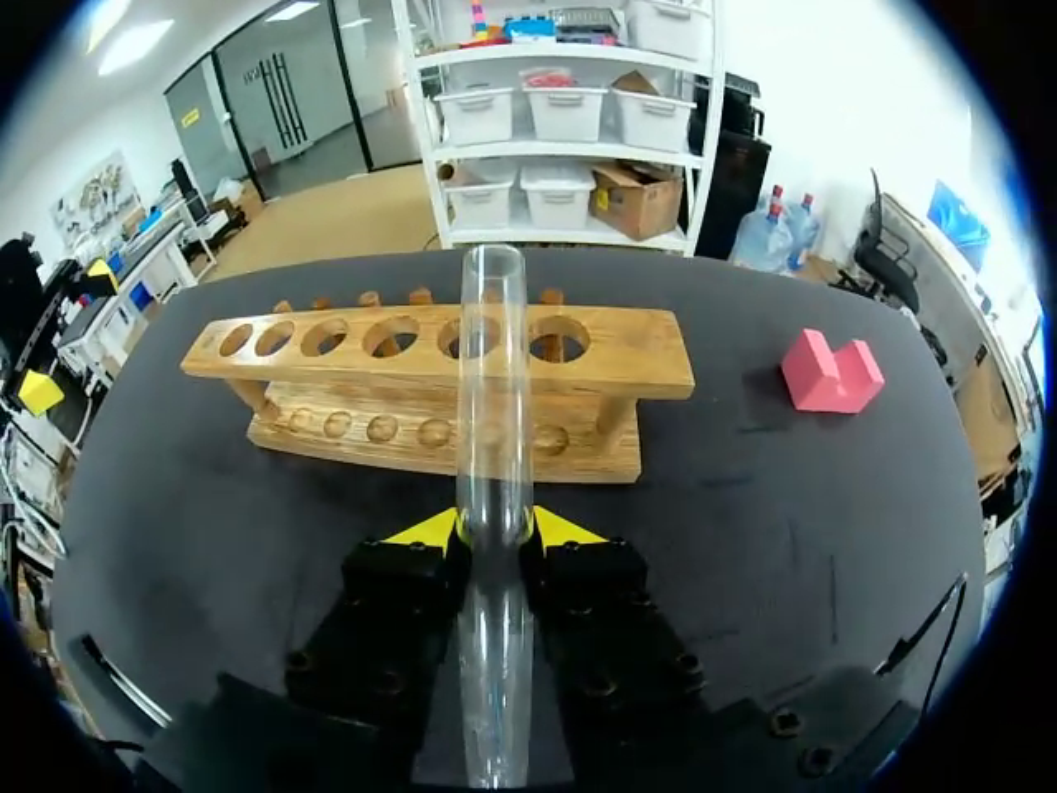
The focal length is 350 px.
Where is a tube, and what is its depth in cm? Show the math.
Location: (492, 458)
Opposite edges: (460, 516), (531, 515)
Size in pixels = √((531 − 460)² + (516 − 515)²) = 71 px
True size ≈ 2.0 cm
Depth = focal length × true size / size in pixels = 350 × 2.0 / 71 = 9.9 cm
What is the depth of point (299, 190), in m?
2.845
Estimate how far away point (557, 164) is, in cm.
134.7
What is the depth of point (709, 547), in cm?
14.0
